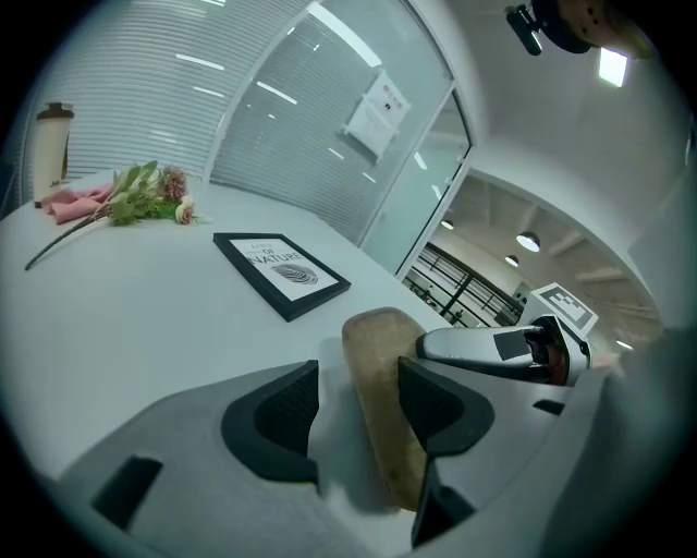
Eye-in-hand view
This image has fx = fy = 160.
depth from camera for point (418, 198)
The camera is separated from point (418, 198) by 155.4 cm.
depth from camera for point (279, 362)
The camera is separated from point (279, 362) by 12.7 cm.
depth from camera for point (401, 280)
The camera is separated from point (401, 280) by 219.6 cm.
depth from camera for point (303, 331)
The camera is separated from point (303, 331) by 17.0 cm.
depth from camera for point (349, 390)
The camera is separated from point (349, 390) by 13.4 cm.
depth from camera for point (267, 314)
The camera is separated from point (267, 314) by 16.5 cm.
